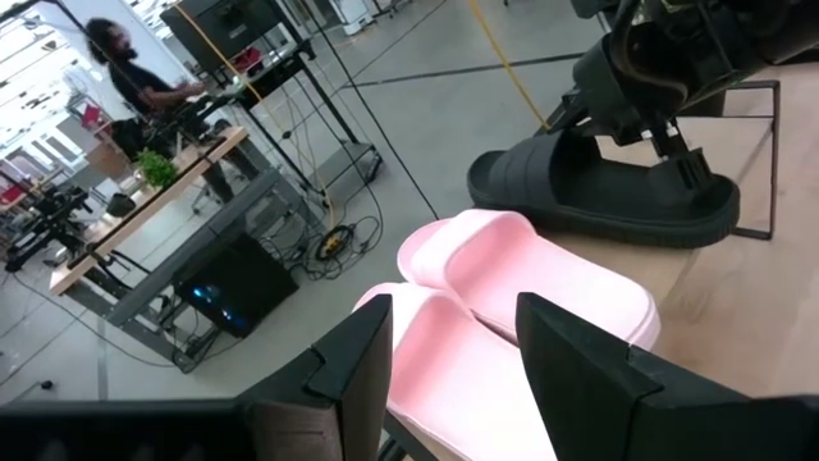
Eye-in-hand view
Horizontal and vertical move so the jaws point at the pink slide at [462, 397]? Round it.
2 cm to the right and 15 cm down to line up with the pink slide at [462, 397].
How far ahead of your fingertips is the pink slide at [462, 397], counting only the way the gripper faces? Round it.
Looks like 14 cm.
Sideways, where's the black slide at [581, 194] compared to the fingertips? Round it.
13 cm to the right, roughly.
